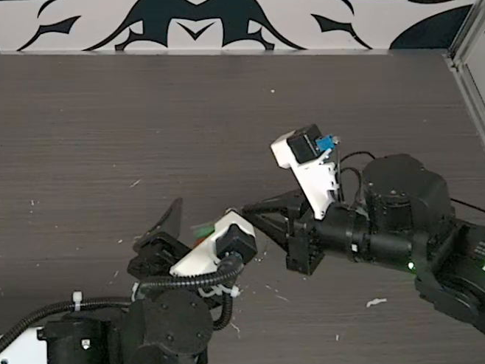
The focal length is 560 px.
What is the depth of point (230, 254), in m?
0.54
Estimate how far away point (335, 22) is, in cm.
123.1
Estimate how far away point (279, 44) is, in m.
1.27
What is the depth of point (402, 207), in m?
0.50
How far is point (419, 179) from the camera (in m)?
0.49
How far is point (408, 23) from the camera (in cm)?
121.3
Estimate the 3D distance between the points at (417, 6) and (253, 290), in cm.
71.5
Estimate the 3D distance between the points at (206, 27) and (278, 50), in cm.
18.0
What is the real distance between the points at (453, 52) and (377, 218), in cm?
89.2
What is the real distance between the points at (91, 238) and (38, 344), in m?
0.46
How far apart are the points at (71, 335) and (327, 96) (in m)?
0.83
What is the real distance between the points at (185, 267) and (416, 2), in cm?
89.3
